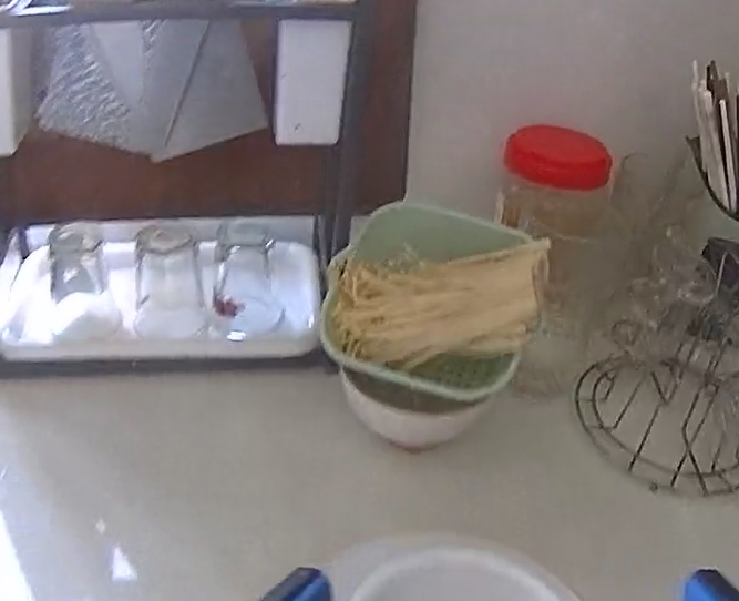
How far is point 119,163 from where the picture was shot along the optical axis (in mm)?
627

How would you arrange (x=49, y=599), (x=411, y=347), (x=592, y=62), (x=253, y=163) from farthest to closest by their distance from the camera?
1. (x=592, y=62)
2. (x=253, y=163)
3. (x=411, y=347)
4. (x=49, y=599)

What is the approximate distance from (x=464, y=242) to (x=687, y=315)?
7.39 inches

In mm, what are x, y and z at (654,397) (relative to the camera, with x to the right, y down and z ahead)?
(242, 81, 678)

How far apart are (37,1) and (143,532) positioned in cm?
35.2

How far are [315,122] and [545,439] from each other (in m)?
0.296

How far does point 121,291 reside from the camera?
2.273 ft

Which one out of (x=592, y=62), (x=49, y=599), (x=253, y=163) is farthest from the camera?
(x=592, y=62)

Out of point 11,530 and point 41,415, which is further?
point 41,415

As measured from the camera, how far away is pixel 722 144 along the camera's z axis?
0.645 metres

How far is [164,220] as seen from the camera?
2.180 feet

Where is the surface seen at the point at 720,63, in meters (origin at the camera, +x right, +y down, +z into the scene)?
(0.318, -0.229, 0.706)

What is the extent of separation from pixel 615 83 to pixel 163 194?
0.403 meters

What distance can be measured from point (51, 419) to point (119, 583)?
0.166m

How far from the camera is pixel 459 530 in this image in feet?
1.793

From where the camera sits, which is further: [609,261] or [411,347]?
[609,261]

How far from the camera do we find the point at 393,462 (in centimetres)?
59.7

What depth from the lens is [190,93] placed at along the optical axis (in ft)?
1.810

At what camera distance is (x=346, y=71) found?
0.538 meters

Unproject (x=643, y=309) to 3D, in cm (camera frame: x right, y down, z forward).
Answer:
(21.6, 0.5, 63.5)

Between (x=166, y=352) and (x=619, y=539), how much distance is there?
374 millimetres

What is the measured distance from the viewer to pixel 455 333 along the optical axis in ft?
1.783

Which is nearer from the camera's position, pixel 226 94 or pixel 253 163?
pixel 226 94
